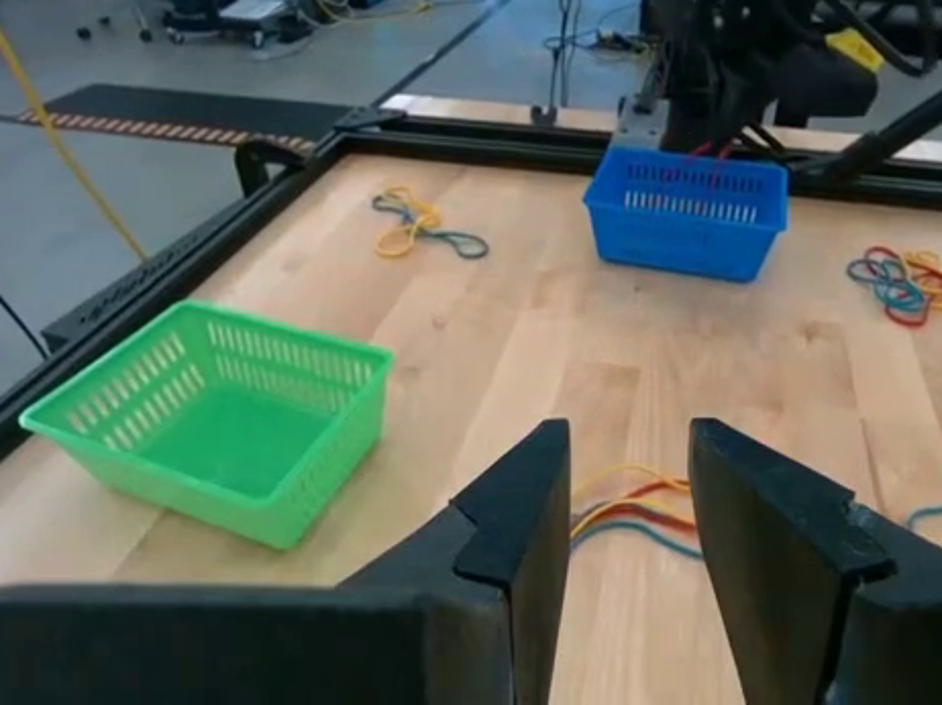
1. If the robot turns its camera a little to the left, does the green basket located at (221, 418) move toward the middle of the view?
Yes.
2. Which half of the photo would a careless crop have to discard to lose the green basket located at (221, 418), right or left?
Left.
